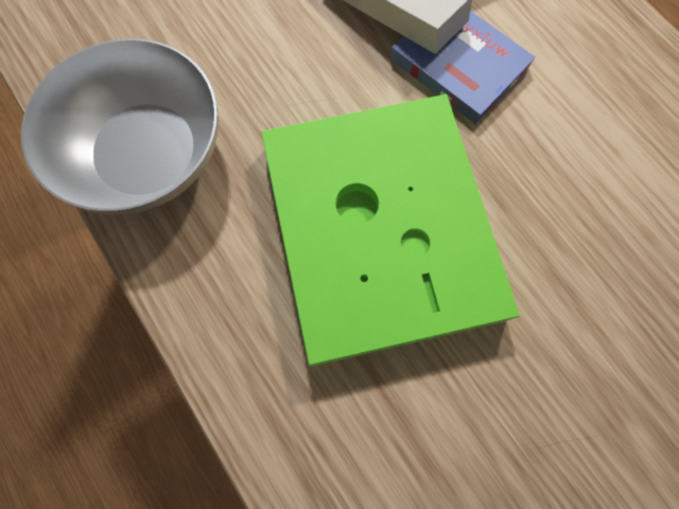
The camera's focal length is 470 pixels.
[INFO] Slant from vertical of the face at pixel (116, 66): 30 degrees
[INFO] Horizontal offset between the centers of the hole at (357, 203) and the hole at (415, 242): 6cm
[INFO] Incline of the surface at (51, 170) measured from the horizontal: 62 degrees
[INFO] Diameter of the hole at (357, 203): 4cm
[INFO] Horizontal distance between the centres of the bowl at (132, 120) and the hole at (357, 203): 20cm
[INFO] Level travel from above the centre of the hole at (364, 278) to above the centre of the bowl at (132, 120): 23cm
